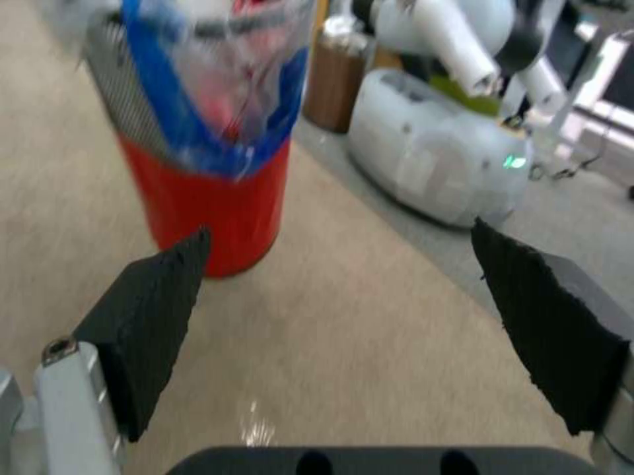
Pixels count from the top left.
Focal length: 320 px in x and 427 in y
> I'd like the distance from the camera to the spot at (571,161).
It's roughly 192 cm from the lens.
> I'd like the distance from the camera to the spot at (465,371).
It's roughly 55 cm from the lens.
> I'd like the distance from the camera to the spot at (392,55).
It's roughly 116 cm from the lens.
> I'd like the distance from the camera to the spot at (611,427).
It's roughly 7 cm from the lens.
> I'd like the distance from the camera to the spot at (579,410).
It's roughly 8 cm from the lens.
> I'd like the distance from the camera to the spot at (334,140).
It's roughly 120 cm from the lens.
